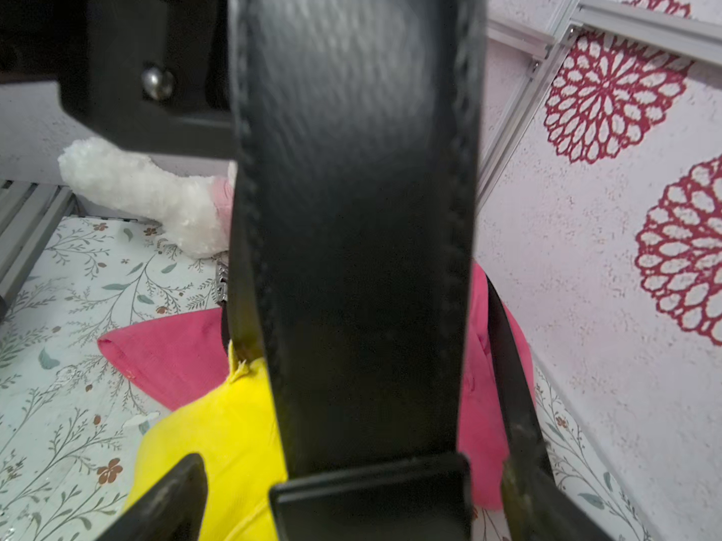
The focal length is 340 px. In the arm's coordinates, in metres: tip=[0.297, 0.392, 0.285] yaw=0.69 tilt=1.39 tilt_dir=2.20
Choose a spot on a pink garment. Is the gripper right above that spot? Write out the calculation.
Pink garment: pixel (166, 353)
Where the gripper would land: below the picture
Gap right in the picture ≈ -0.153 m
Gap up in the picture ≈ 0.206 m
Picture right, in the arm's axes = (cos(yaw), sin(yaw)) = (cos(0.69), sin(0.69)) = (0.771, 0.637)
Picture up, in the arm's axes = (-sin(yaw), cos(yaw)) = (-0.637, 0.771)
Move = gap right × picture right + gap up × picture up = -0.153 × (0.771, 0.637) + 0.206 × (-0.637, 0.771) = (-0.249, 0.061) m
New position = tip + move = (0.297, 0.392) + (-0.249, 0.061) = (0.048, 0.453) m
Length of the move = √((-0.249)² + 0.061²) = 0.256 m
Lined up (within 0.02 m)? 0.256 ≥ 0.02, so no
